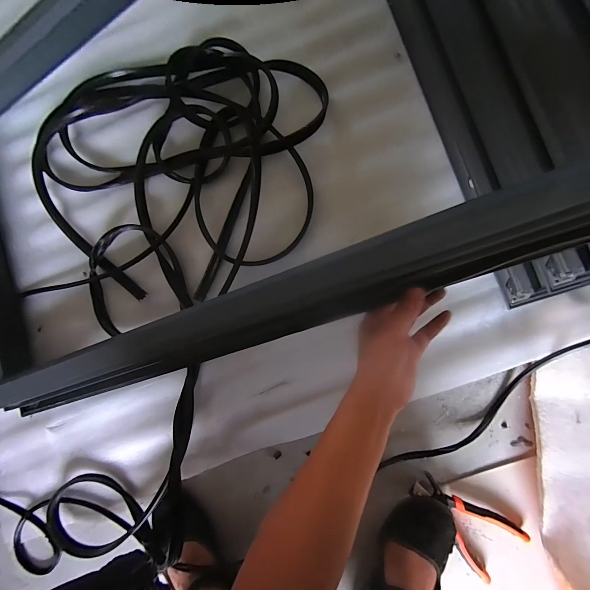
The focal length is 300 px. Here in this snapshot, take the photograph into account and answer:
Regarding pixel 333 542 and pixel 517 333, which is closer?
pixel 333 542

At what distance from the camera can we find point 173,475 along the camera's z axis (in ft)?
1.440

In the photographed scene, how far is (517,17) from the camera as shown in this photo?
0.352 meters

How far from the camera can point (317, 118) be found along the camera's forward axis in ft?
1.631

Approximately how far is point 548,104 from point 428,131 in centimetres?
17.2

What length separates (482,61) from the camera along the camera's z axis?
40.5 centimetres

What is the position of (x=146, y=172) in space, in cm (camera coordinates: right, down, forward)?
(-26.0, -21.3, 52.5)

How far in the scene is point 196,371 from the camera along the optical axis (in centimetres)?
49.9

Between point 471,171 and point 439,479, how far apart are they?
1.603ft

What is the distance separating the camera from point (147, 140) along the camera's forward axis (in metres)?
0.514

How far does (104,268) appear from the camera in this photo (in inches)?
20.92

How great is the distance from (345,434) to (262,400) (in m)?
0.238

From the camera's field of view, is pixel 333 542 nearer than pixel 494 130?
Yes

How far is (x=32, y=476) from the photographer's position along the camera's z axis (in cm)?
52.6

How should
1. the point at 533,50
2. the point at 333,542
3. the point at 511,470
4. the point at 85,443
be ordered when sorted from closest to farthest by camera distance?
the point at 333,542, the point at 533,50, the point at 511,470, the point at 85,443

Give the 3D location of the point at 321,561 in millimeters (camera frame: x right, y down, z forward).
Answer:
(23, 232, 261)

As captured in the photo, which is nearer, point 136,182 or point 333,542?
point 333,542

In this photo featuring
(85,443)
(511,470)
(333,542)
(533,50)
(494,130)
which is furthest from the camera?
(85,443)

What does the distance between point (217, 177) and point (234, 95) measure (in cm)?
14.3

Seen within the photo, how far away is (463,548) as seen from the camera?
0.445m

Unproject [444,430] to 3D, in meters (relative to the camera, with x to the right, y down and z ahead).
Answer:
(0.239, 0.217, 0.480)

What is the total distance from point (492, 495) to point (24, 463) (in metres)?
0.798

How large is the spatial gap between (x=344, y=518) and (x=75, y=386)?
0.410 m
